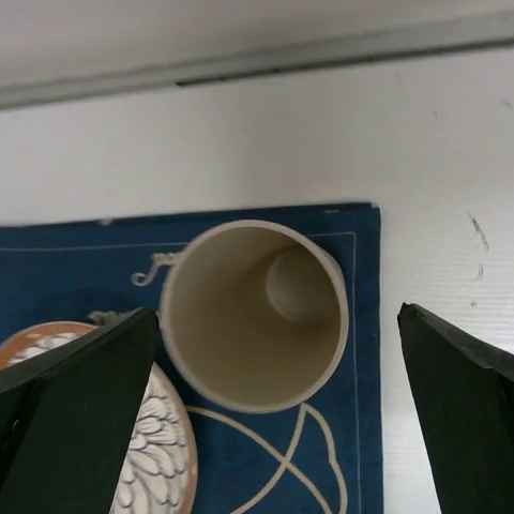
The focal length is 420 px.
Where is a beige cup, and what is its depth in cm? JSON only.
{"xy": [253, 307], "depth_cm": 29.2}
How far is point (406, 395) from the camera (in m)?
0.304
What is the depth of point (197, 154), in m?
0.328
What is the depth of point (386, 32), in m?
0.301
